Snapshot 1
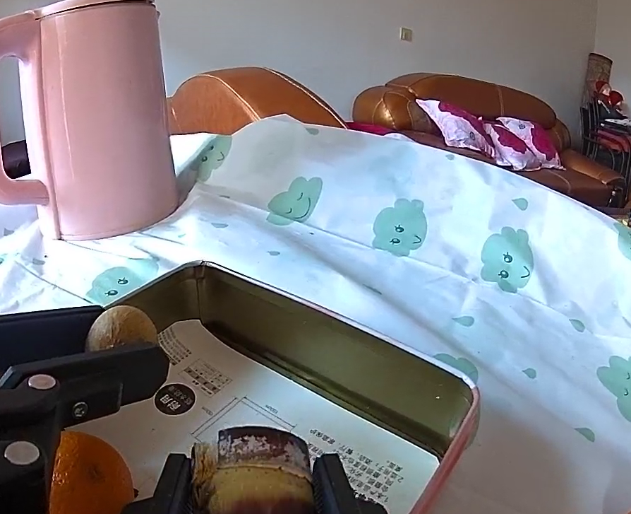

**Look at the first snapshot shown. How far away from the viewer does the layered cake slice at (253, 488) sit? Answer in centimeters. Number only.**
8.7

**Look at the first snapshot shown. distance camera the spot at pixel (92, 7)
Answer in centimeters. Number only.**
26.9

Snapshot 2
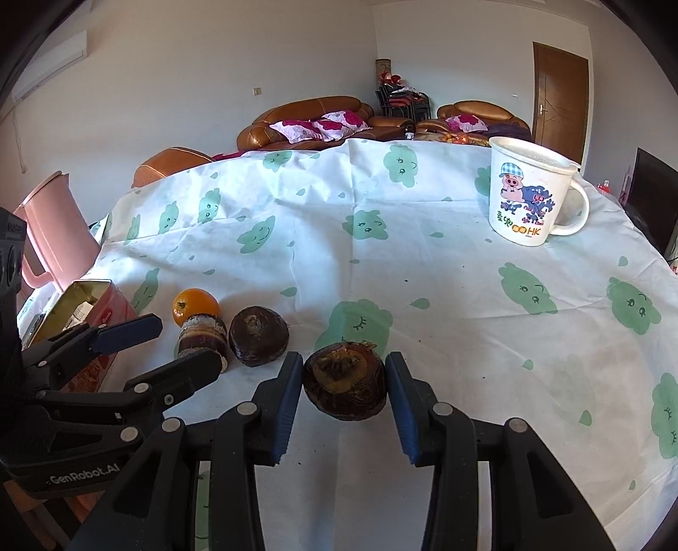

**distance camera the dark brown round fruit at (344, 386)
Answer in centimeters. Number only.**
10.6

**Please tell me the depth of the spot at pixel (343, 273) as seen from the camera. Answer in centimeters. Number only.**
19.9

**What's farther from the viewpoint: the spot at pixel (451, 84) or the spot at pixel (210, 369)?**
spot at pixel (451, 84)

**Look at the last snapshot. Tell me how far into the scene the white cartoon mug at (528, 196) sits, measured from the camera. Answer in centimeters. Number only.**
18.4

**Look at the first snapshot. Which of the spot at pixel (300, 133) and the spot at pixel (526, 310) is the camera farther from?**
spot at pixel (300, 133)

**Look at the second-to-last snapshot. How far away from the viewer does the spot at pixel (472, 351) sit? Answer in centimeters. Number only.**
23.7

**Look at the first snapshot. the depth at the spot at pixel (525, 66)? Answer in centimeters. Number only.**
315.9

